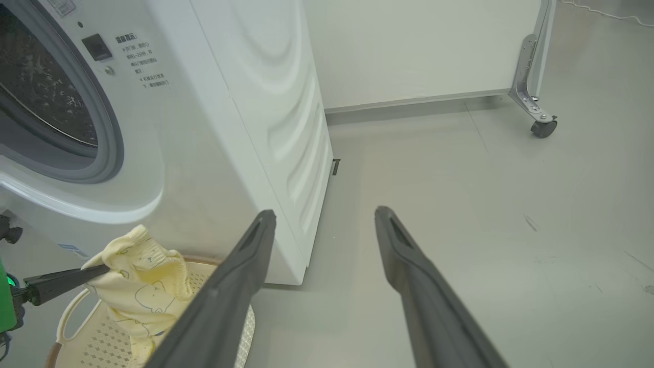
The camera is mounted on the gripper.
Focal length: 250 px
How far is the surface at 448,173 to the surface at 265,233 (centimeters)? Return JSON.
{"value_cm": 70.0}
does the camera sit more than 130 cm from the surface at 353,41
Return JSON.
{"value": false}
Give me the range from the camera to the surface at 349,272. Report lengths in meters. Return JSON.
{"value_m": 0.521}
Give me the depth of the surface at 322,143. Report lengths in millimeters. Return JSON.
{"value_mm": 668}
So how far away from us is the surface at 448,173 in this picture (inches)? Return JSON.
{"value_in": 27.3}
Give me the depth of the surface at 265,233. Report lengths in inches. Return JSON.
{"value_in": 3.6}
